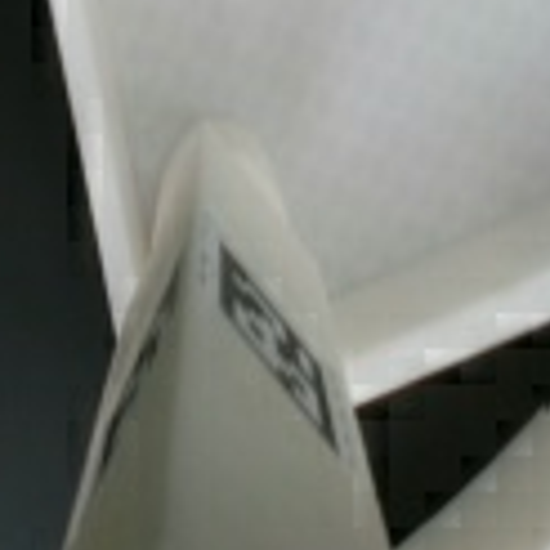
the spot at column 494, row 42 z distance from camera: 18.5cm
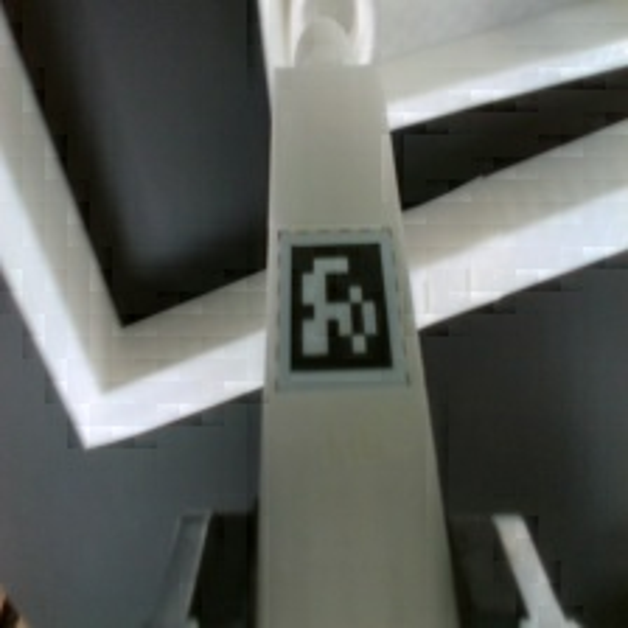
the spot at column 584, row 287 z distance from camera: 25.6cm
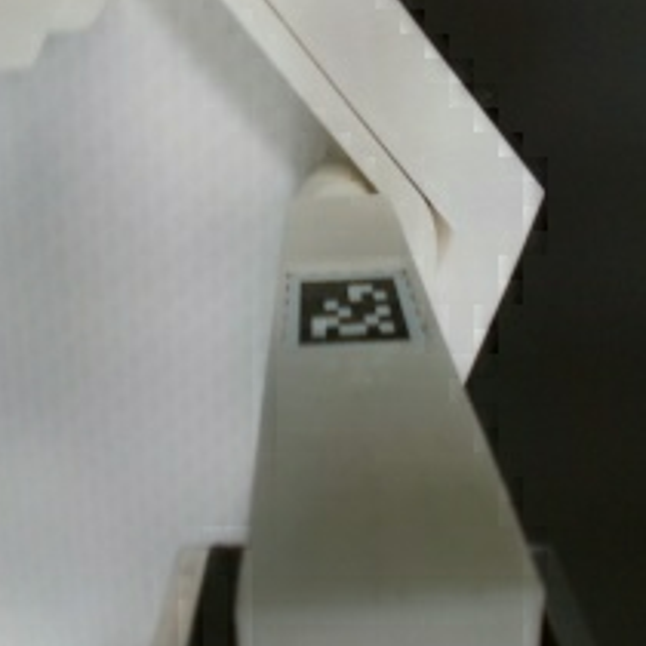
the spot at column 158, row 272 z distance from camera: 17.5cm
